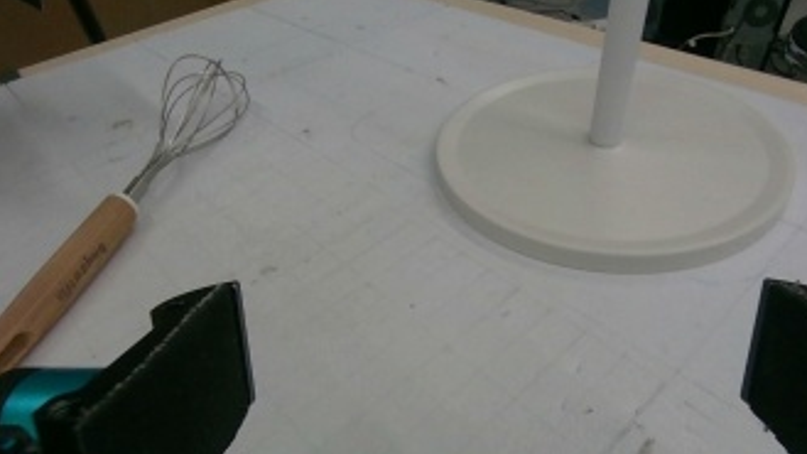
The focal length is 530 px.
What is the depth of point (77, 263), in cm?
27.1
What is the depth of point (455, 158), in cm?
32.0
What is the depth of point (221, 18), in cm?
58.3
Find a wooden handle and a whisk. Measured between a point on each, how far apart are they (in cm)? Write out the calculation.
Wooden handle: pixel (50, 293), depth ≈ 25.6 cm
Whisk: pixel (207, 101), depth ≈ 43.3 cm
Offset across the image ≈ 15.3 cm
Depth offset = 43.3 - 25.6 = 17.7 cm
Total distance = sqrt(offset across the image^2 + depth offset^2) = sqrt(15.3^2 + 17.7^2) = 23.4 cm
